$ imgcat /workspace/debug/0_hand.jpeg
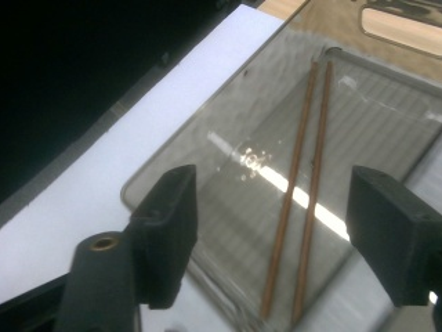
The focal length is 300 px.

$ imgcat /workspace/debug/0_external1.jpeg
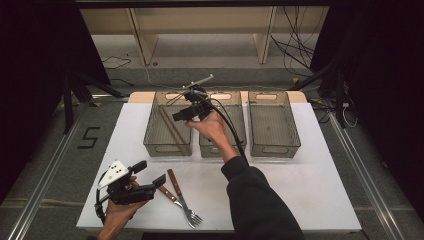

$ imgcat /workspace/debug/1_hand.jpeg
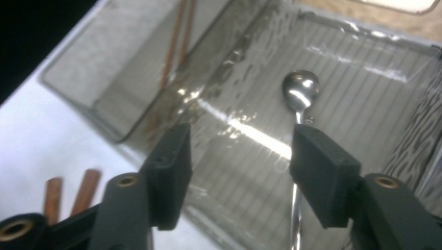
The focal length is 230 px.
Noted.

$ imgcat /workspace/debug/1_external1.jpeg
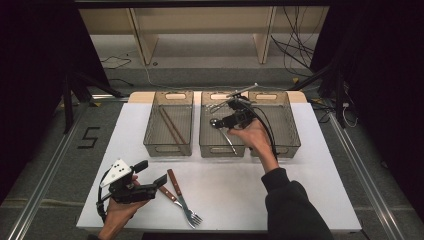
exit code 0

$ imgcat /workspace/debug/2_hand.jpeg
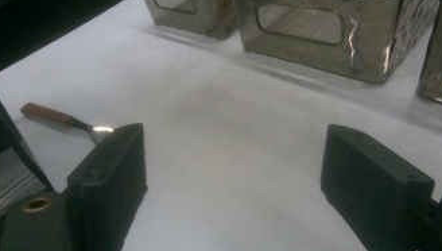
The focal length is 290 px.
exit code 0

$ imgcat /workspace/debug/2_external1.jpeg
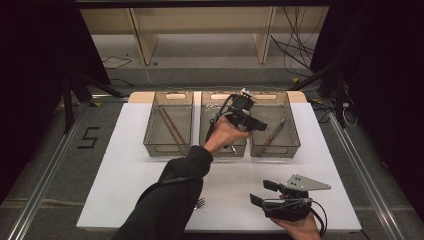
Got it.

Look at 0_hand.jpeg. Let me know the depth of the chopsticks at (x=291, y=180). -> The chopsticks at (x=291, y=180) lies at roughly 26.5 centimeters from the camera.
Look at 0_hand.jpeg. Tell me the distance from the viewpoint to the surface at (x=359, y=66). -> The range from the camera to the surface at (x=359, y=66) is 29.5 centimeters.
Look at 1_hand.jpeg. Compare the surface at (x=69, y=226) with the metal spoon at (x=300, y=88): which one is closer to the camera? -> From the camera's viewpoint, the closer of the surface at (x=69, y=226) and the metal spoon at (x=300, y=88) is the surface at (x=69, y=226).
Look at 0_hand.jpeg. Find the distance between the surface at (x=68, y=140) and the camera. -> The z-distance from the camera to the surface at (x=68, y=140) is 127.3 centimeters.
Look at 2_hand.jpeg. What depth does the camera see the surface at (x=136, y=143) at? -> The range from the camera to the surface at (x=136, y=143) is 9.0 centimeters.
